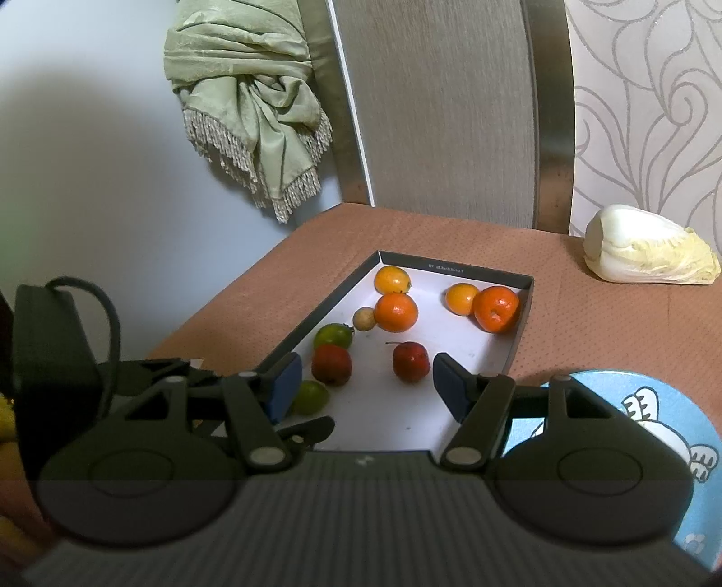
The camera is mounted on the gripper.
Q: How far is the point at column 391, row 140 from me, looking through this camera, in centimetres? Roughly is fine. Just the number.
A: 50
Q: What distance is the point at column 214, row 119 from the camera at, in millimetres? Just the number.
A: 391
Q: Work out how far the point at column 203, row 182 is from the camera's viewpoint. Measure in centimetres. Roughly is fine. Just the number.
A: 54
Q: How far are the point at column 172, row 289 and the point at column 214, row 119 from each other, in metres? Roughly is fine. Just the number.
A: 0.31
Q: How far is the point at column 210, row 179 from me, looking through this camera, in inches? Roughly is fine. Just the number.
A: 22
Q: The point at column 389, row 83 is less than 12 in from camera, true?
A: no
